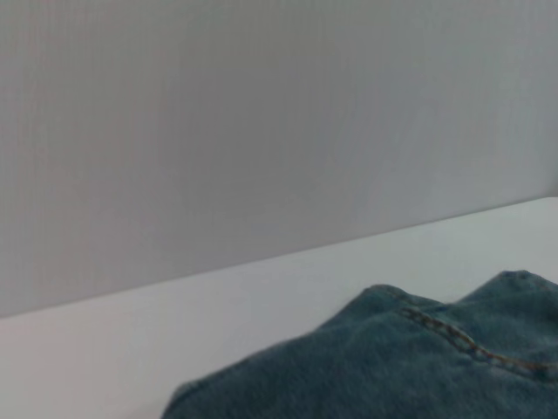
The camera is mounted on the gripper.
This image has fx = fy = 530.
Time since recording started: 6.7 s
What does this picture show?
A piece of dark blue-green denim-like fabric with a stitched seam lies on a plain white surface in front of a pale grey wall.
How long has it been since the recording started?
It has been 6.7 seconds since the recording started.
Looking at this photo, is the surface at [514, 65] farther from the camera than the wall at [262, 114]? True or false?
true
Depth reading at the surface at [31, 121] in millimetres? Number only.
303
How much distance lies between the wall at [262, 114] and the surface at [148, 109], point to point in millimetres? Number only.
88
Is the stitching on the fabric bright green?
No, the stitching is an orange-brown colour.
Find the depth of the surface at [137, 111]. Give it in millimetres. Number only.
335
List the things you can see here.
A dark denim-like cloth, a white surface and a pale grey wall.
